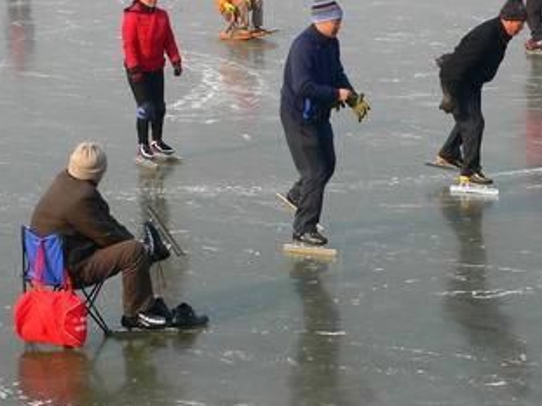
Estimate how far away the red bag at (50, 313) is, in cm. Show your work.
Edges: (12, 316), (88, 316)
Actual span ~ 37.0 cm
Apparent span = 88 - 12 = 76 px
Focal length ~ 1670 px
Depth = focal length * actual span / apparent span = 1670 * 37.0 / 76 = 813.0 cm
